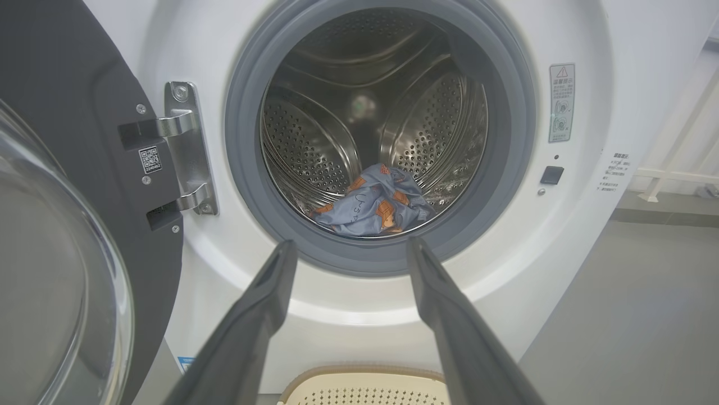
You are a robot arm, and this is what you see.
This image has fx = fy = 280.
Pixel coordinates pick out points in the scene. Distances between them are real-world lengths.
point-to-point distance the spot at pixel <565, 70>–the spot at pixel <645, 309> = 81.4 centimeters
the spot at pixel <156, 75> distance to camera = 22.4 centimeters
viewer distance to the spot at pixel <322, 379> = 39.6 centimeters
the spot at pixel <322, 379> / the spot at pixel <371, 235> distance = 22.1 centimeters
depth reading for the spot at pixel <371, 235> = 41.3 centimeters
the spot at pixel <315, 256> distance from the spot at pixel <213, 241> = 12.1 centimeters
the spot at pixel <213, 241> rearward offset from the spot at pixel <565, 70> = 7.5 centimeters
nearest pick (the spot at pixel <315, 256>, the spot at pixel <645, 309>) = the spot at pixel <315, 256>
